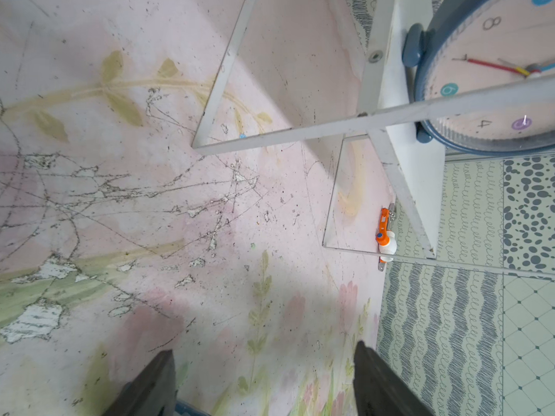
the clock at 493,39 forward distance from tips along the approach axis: 11.3 centimeters
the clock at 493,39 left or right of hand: Right
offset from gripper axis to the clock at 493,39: Right by 13.0 centimeters / up by 10.6 centimeters
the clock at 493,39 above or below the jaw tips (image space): Above
